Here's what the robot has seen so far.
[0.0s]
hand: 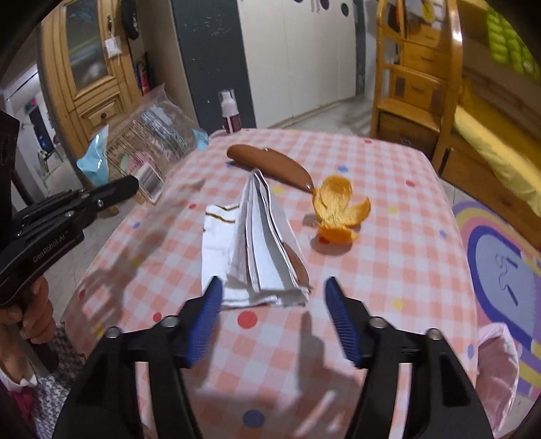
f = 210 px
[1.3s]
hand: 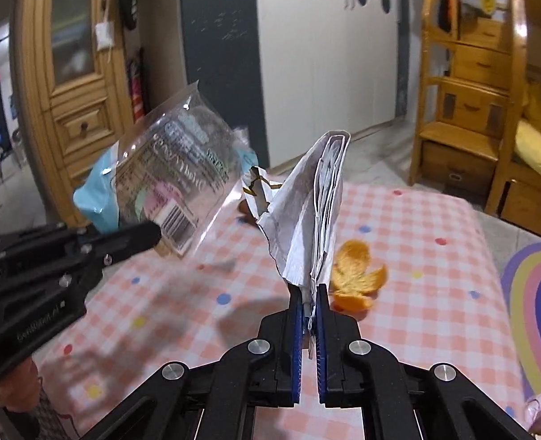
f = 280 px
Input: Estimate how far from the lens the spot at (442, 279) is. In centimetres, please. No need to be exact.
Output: approximately 24 centimetres
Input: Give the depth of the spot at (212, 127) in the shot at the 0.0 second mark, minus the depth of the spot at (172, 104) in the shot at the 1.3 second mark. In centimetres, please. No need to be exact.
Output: 83 centimetres
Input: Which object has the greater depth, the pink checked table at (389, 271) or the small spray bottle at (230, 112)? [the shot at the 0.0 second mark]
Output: the small spray bottle
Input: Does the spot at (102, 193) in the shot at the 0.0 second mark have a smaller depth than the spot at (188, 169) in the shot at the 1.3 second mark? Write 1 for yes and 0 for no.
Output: 1
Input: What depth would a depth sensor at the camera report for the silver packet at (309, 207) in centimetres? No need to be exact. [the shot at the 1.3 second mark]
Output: approximately 13 centimetres
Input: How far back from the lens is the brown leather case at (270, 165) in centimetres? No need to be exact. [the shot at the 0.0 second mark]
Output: approximately 26 centimetres
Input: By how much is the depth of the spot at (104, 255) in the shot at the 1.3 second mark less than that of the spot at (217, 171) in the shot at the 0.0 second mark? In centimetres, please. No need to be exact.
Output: 17 centimetres
